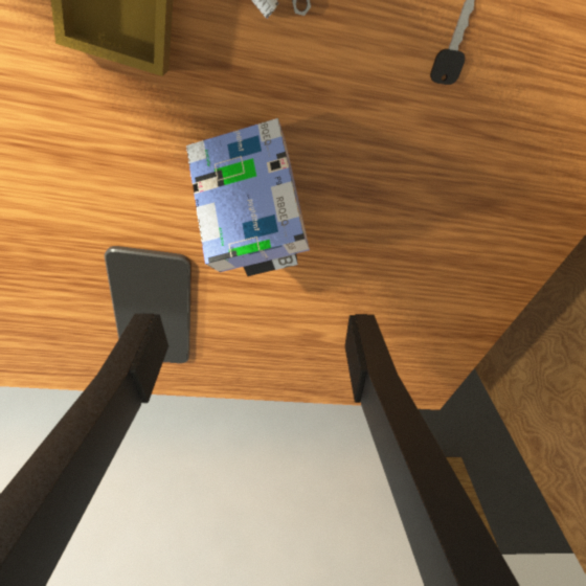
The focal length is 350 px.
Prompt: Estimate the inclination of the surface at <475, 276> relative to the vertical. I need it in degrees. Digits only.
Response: 90

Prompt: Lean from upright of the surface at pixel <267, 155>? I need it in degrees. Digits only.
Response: 39

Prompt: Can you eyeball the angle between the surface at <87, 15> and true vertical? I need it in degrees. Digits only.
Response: 90

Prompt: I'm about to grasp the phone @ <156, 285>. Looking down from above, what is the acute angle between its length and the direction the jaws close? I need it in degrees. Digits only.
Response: 79

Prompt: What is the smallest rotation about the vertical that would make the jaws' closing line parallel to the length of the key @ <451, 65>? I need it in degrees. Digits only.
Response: 83

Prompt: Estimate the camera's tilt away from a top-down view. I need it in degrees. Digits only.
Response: 41

